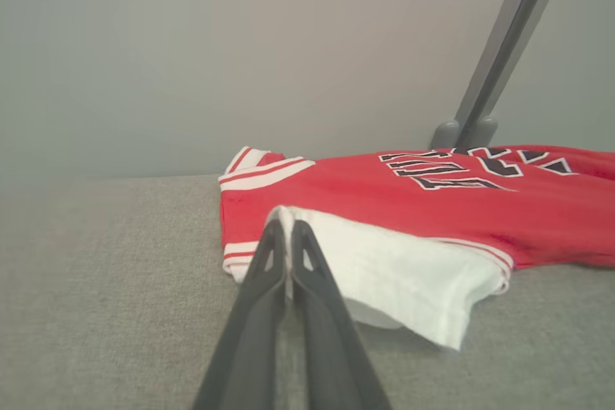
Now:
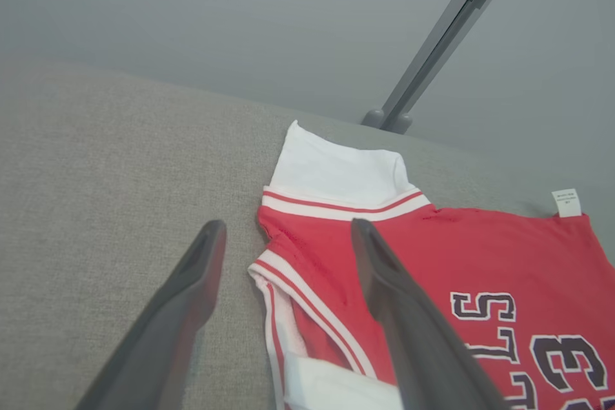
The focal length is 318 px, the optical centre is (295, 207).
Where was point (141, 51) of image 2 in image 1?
[162, 139]
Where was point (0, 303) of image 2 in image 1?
out of view
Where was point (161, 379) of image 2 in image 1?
on the gripper
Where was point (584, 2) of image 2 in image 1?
out of view
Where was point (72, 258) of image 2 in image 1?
out of view
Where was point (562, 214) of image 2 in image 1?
out of view
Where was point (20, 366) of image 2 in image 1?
out of view
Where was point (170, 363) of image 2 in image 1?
on the gripper
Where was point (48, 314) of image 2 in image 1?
out of view
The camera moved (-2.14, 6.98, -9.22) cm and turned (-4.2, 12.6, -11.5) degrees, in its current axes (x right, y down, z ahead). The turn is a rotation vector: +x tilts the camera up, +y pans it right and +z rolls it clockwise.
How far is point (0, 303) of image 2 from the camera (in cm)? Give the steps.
Same point in image 1: out of view, so can't triangulate
Depth by eye ≈ 15.5 cm
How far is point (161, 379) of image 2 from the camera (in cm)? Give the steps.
Same point in image 1: it moves with the camera, so can't triangulate
Depth by eye ≈ 6.1 cm
